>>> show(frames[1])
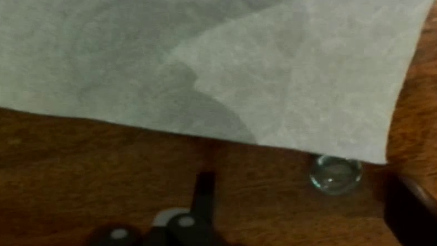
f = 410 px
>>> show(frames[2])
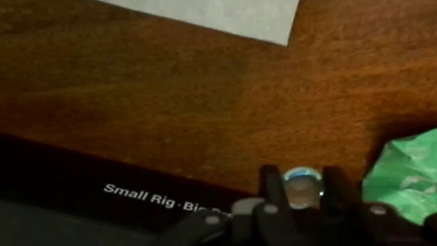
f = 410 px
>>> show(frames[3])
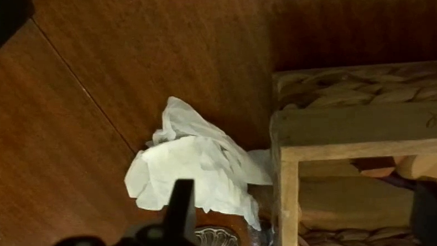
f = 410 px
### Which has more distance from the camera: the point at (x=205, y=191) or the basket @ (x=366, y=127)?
point at (x=205, y=191)

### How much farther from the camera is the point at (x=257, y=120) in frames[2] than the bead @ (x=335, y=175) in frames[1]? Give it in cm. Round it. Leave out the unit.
10

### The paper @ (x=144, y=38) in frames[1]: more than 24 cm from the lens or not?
no

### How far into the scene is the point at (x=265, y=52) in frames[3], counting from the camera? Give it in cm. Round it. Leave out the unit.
33

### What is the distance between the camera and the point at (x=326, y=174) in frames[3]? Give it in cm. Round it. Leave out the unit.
37

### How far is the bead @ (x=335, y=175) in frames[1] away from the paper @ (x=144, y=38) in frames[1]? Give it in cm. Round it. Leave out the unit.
9

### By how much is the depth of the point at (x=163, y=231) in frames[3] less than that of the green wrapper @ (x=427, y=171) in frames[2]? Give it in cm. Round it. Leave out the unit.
13

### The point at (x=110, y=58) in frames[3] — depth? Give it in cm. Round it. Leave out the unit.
34

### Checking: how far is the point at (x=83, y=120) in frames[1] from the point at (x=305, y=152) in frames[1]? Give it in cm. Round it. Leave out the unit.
9

